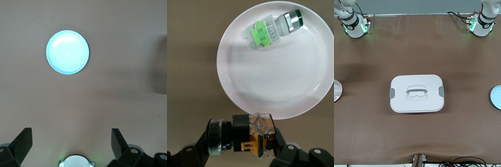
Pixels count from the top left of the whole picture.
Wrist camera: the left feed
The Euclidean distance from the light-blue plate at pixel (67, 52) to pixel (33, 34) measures 168 mm.
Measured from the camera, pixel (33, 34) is 582 mm away.
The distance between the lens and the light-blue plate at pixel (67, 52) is 588 mm.
